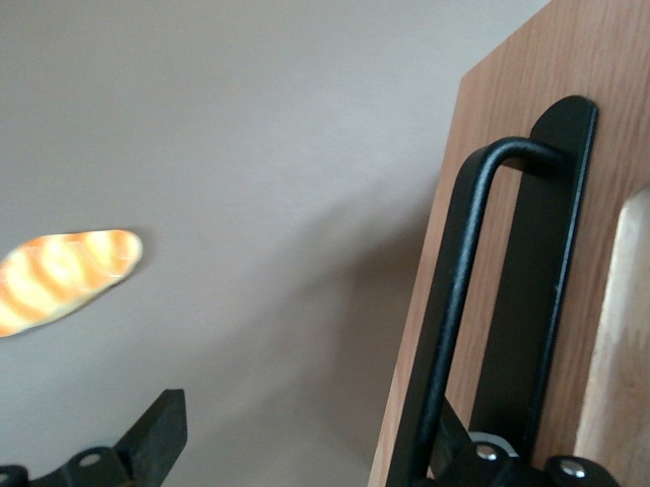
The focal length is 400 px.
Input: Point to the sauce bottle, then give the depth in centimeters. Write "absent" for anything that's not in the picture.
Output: absent
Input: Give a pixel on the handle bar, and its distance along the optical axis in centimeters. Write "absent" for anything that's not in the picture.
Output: x=458, y=305, 11.6 centimetres
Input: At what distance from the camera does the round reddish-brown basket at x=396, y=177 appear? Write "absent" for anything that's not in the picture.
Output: absent
